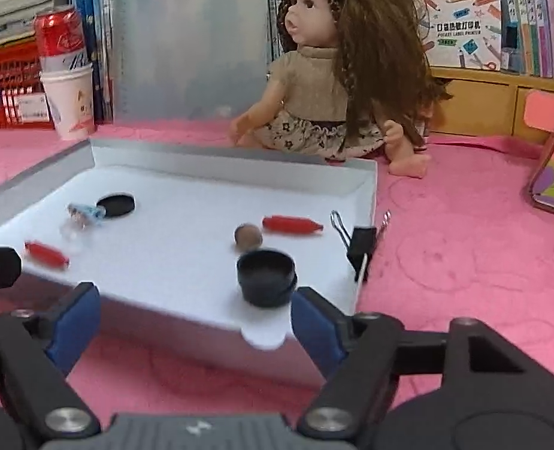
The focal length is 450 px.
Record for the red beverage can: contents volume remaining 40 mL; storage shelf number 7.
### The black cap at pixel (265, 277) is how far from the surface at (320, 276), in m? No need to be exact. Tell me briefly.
Straight line: 0.05 meters.

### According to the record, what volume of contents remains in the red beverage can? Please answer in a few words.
40 mL

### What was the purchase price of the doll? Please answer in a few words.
The photo cannot show that.

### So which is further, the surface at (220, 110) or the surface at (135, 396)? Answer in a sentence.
The farther one is the surface at (220, 110).

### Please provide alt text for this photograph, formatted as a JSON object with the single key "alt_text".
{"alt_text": "A shallow white box holding small objects on a pink-covered table, with a long-haired doll seated behind it and a robotic gripper in the foreground."}

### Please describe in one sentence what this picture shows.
The picture shows a gripper with blue pads in front of an open, shallow white box containing several small red, black and brown items, on a pink surface with a doll, a red can and a paper cup in the background.

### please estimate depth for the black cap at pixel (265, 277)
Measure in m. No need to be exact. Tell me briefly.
Depth: 0.26 meters.

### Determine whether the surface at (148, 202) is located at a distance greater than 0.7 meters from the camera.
Nope

